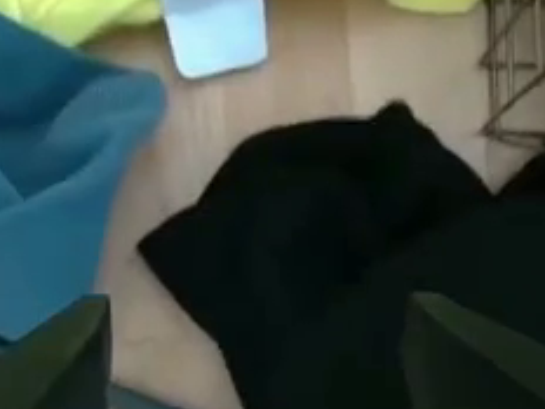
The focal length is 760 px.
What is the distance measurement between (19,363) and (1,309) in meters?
0.147

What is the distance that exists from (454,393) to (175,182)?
0.182 meters

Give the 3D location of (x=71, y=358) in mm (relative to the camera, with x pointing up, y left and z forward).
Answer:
(-17, 22, 80)

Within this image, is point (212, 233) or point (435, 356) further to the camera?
point (212, 233)

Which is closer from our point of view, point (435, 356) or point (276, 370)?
point (435, 356)

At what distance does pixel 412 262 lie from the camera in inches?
8.86

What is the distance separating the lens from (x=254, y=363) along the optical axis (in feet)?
0.758

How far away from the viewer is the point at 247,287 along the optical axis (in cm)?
22.8

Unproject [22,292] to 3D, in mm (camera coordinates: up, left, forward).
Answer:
(-25, 72, 212)

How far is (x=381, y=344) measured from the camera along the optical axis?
220mm

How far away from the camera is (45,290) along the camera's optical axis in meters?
0.214

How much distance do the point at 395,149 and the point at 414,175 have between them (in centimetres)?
1.1

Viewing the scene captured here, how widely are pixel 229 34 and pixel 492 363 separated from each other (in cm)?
20.0

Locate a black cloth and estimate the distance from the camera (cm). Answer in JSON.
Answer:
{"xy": [414, 276], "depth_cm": 22.4}

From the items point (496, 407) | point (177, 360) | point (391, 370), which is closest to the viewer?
point (496, 407)

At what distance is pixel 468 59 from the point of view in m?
0.283

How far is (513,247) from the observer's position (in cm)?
23.1

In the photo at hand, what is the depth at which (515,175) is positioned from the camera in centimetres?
27.6
